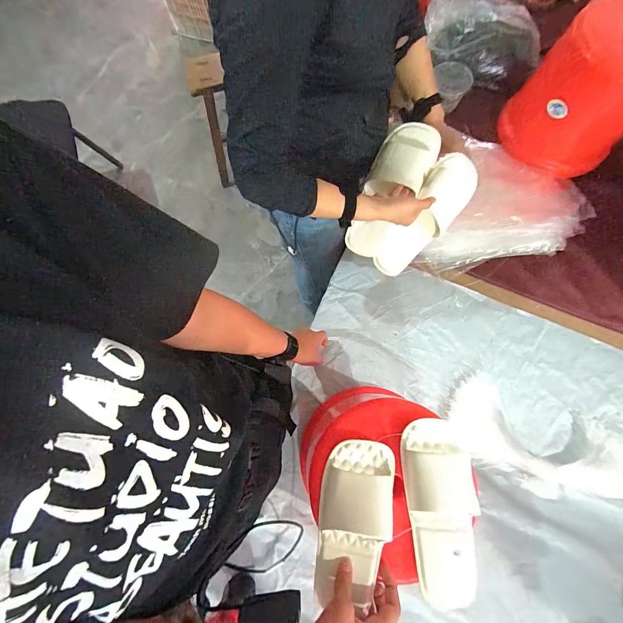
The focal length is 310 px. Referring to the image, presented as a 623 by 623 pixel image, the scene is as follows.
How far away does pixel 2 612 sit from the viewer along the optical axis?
185 millimetres

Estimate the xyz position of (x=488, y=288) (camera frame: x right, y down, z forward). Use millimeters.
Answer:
(448, -58, 794)

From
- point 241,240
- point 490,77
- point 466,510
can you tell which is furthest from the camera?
point 241,240

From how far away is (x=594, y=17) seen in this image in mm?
657

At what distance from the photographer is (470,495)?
428mm

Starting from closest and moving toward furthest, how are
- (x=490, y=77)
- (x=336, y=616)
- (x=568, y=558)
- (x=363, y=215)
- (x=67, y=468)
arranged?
(x=67, y=468) < (x=336, y=616) < (x=363, y=215) < (x=568, y=558) < (x=490, y=77)

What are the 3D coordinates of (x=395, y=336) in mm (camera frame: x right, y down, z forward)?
(205, 61, 767)

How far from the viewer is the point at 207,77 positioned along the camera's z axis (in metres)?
1.219

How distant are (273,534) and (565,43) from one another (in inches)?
48.76

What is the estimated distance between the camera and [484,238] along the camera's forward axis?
74.9 centimetres

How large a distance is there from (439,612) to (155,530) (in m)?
0.658

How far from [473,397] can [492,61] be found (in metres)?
0.924

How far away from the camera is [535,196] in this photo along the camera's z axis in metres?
0.780

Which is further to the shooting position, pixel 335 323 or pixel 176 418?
pixel 335 323

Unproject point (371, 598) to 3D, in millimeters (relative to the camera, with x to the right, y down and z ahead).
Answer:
(81, 389, 426)

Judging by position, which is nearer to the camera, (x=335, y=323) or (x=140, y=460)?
(x=140, y=460)

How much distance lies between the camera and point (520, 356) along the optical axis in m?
0.755

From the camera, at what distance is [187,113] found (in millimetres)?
1711

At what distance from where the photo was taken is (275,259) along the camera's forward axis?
61.39 inches

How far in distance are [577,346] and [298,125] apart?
0.805m

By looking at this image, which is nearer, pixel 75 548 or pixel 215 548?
pixel 75 548

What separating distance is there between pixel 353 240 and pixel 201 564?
0.596m

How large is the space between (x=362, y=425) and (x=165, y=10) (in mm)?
2481
